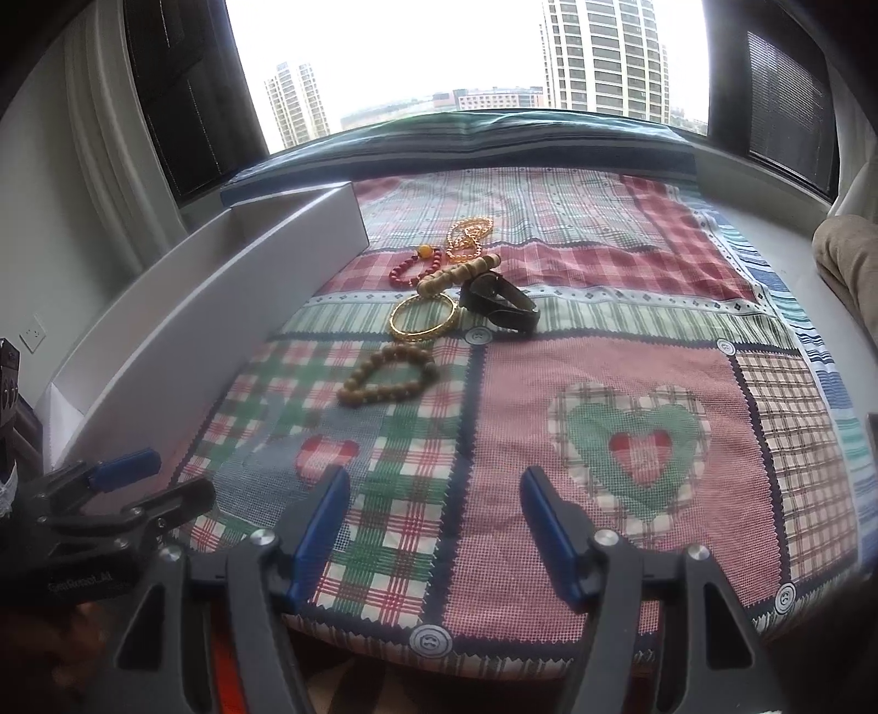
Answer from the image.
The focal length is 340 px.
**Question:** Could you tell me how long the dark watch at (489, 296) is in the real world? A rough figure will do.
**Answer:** 3 inches

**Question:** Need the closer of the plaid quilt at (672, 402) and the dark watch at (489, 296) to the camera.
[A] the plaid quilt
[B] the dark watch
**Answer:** A

